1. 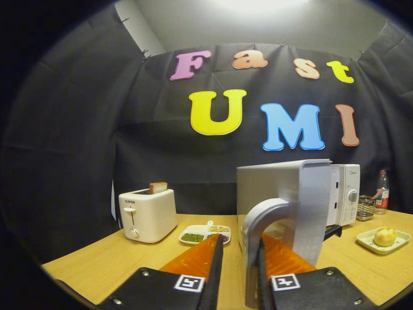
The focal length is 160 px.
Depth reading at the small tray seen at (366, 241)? The small tray seen at (366, 241) sits about 20.5cm away.
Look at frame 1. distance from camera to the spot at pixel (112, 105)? The spot at pixel (112, 105) sits about 83.2cm away.
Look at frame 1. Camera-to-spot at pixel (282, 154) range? Looks like 73.8cm.
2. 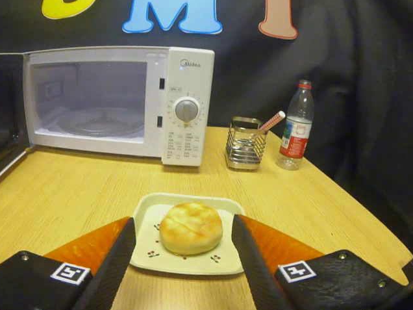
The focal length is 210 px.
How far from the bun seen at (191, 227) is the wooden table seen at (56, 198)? Straight line: 21.7cm.
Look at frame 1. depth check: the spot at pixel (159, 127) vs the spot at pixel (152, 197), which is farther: The spot at pixel (159, 127) is more distant.
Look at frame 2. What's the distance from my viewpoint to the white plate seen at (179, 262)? Around 21.2cm.
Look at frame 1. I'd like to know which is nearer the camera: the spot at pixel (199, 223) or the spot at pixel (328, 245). It looks like the spot at pixel (328, 245) is nearer.
